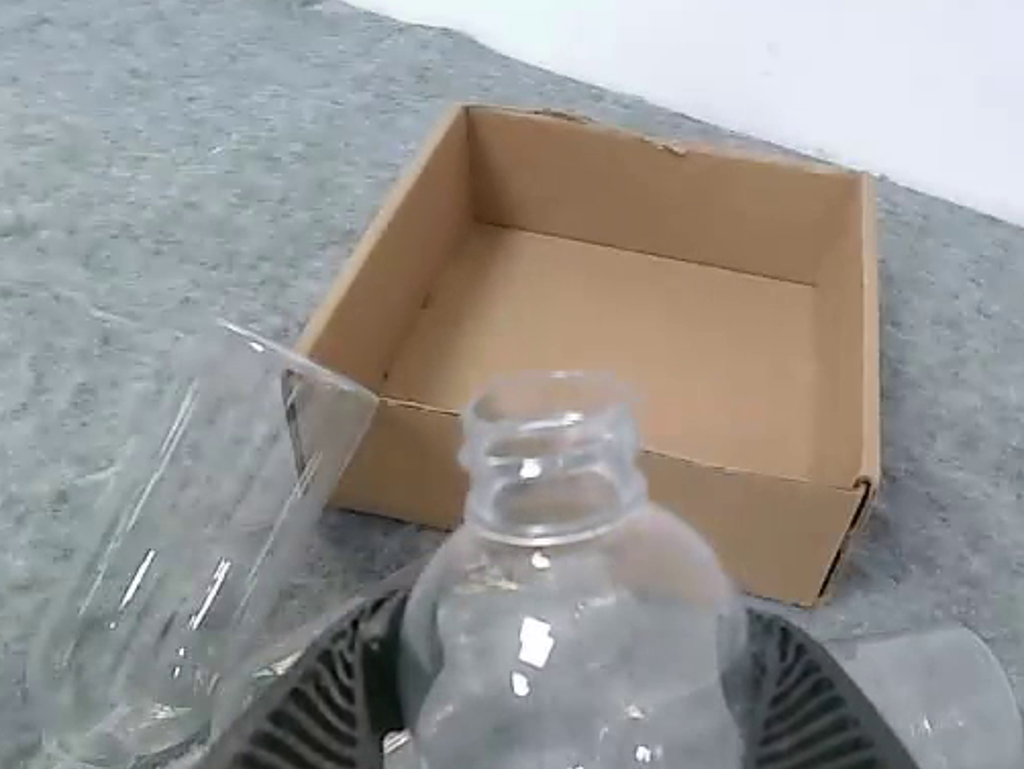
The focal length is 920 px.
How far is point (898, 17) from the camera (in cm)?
39.4
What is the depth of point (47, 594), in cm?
24.4
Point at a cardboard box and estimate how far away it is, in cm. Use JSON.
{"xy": [666, 194], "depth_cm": 35.0}
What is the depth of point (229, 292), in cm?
33.5
